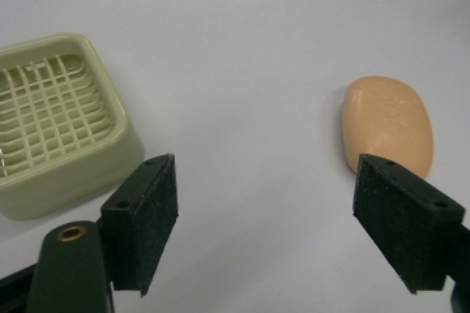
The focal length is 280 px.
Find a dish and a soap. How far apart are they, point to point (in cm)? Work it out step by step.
Dish: at (41, 120), depth ≈ 17.9 cm
Soap: at (389, 123), depth ≈ 17.9 cm
Gap in the image plane ≈ 22.1 cm
Depth gap = 17.9 - 17.9 = 0.0 cm
Distance = √(gap in the image plane² + depth gap²) = √(22.1² + 0.0²) = 22.1 cm
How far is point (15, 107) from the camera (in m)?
0.18
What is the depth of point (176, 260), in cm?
14.9
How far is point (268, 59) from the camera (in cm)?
25.0
